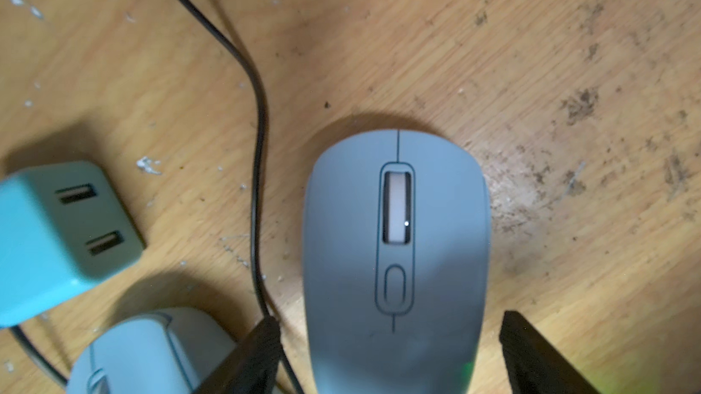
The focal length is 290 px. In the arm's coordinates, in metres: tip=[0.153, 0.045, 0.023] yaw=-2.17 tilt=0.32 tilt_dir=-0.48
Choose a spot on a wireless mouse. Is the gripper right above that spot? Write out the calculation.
Wireless mouse: pixel (394, 259)
Going straight down, the gripper lands at: (399, 332)
Error right in the picture ~ -0.001 m
Error up in the picture ~ 0.028 m
Picture right, in the arm's axes = (cos(yaw), sin(yaw)) = (cos(-2.17), sin(-2.17)) = (-0.564, -0.826)
Picture up, in the arm's axes = (-sin(yaw), cos(yaw)) = (0.826, -0.564)
Move = error right * picture right + error up * picture up = -0.001 * (-0.564, -0.826) + 0.028 * (0.826, -0.564) = (0.024, -0.015) m
Goal = tip + move = (0.153, 0.045) + (0.024, -0.015) = (0.177, 0.030) m
Distance to move = sqrt(0.024**2 + (-0.015)**2) = 0.028 m
Lined up (within 0.02 m)? 0.028 >= 0.02, so no
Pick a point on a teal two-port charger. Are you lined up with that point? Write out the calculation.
Teal two-port charger: pixel (44, 231)
Going straight down, the gripper lands at: (399, 332)
Error right in the picture ~ -0.111 m
Error up in the picture ~ 0.033 m
Picture right, in the arm's axes = (cos(yaw), sin(yaw)) = (cos(-2.17), sin(-2.17)) = (-0.564, -0.826)
Picture up, in the arm's axes = (-sin(yaw), cos(yaw)) = (0.826, -0.564)
Move = error right * picture right + error up * picture up = -0.111 * (-0.564, -0.826) + 0.033 * (0.826, -0.564) = (0.090, 0.073) m
Goal = tip + move = (0.153, 0.045) + (0.090, 0.073) = (0.243, 0.118) m
Distance to move = sqrt(0.090**2 + 0.073**2) = 0.116 m
Lined up (within 0.02 m)? 0.116 >= 0.02, so no
